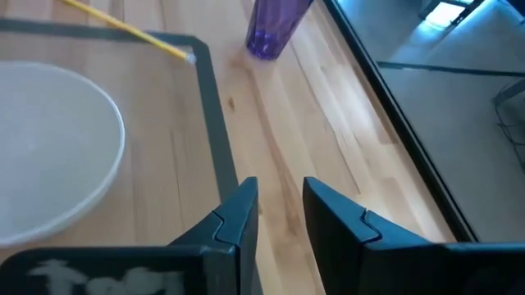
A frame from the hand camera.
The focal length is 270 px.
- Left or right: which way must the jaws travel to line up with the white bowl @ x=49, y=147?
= left
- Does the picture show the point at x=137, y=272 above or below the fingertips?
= below
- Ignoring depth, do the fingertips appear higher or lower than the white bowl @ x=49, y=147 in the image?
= lower
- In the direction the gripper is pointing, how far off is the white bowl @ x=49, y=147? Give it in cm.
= 14.7
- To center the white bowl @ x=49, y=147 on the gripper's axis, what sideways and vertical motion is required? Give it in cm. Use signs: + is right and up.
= (-21.9, -3.7)
